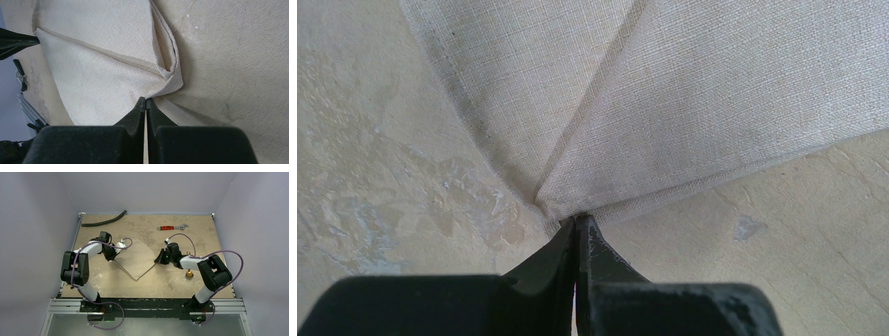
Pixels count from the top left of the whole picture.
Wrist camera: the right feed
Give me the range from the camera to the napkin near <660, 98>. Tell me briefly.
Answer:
Somewhere near 12.5 cm.
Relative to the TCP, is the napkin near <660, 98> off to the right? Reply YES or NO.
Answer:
YES
